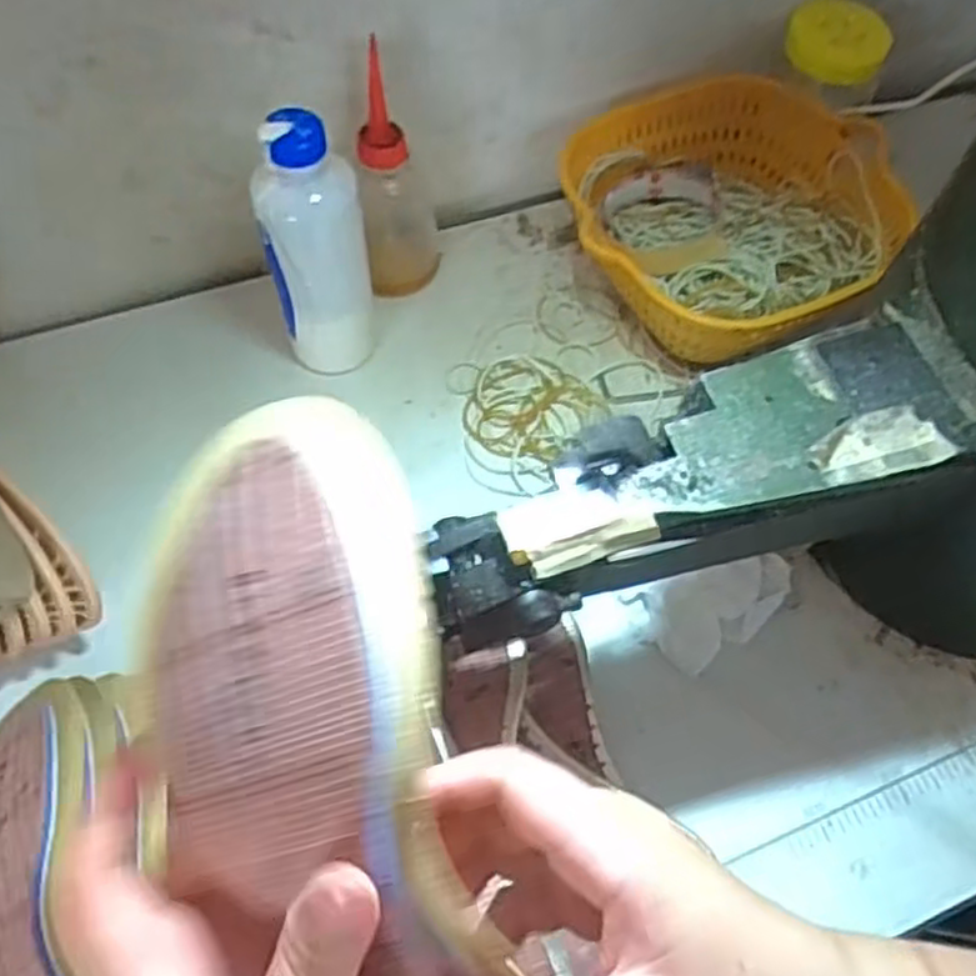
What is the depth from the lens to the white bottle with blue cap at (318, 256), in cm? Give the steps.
Edge pixels: (293, 105), (335, 374)
Real span parallel to the image plane ≈ 15.8 cm
Apparent span = √((335 − 293)² + (374 − 105)²) = 272 px
Focal length ≈ 890 px
Depth = focal length × real span / apparent span = 890 × 15.8 / 272 = 51.7 cm
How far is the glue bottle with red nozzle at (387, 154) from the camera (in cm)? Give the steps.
Edge pixels: (372, 32), (407, 295)
Real span parallel to the image plane ≈ 16.9 cm
Apparent span = √((407 − 372)² + (295 − 32)²) = 265 px
Depth = focal length × real span / apparent span = 890 × 16.9 / 265 = 56.8 cm
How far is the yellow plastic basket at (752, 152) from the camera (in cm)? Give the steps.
Edge pixels: (590, 260), (882, 130)
Real span parallel to the image plane ≈ 21.8 cm
Apparent span = √((882 − 590)² + (260 − 130)²) = 320 px
Depth = focal length × real span / apparent span = 890 × 21.8 / 320 = 60.6 cm
